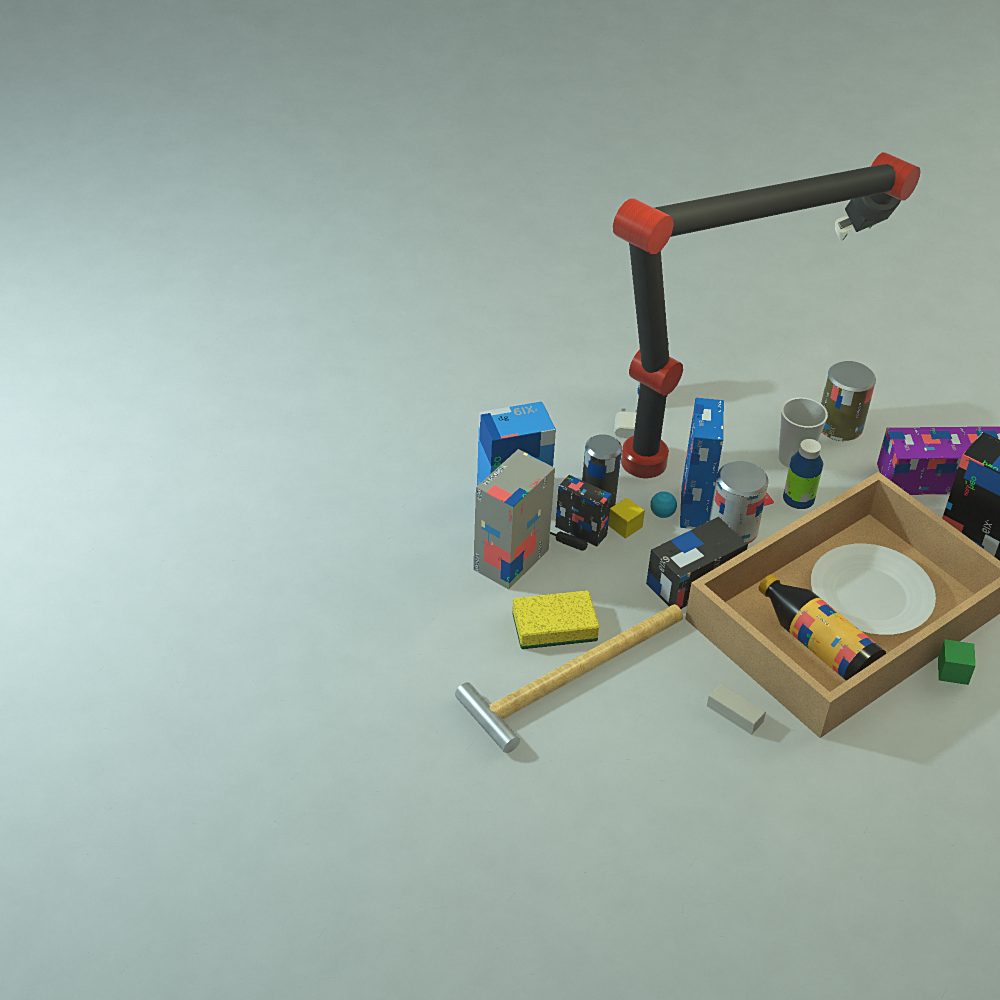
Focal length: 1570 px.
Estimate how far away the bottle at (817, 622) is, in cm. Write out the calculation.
Physical span ≈ 6.2 cm
Edge pixels: (802, 642), (831, 607)
Span in pixels = √((831 − 802)² + (642 − 607)²) = 45 px
Distance from the camera = focal length × physical span / span in pixels = 1570 × 6.2 / 45 = 216.3 cm
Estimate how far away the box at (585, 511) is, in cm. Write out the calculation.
Physical span ≈ 8.3 cm
Edge pixels: (557, 498), (608, 522)
Span in pixels = √((608 − 557)² + (522 − 498)²) = 56 px
Distance from the camera = focal length × physical span / span in pixels = 1570 × 8.3 / 56 = 232.7 cm
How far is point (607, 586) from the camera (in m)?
2.249
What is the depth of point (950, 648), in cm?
213.3
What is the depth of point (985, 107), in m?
3.265
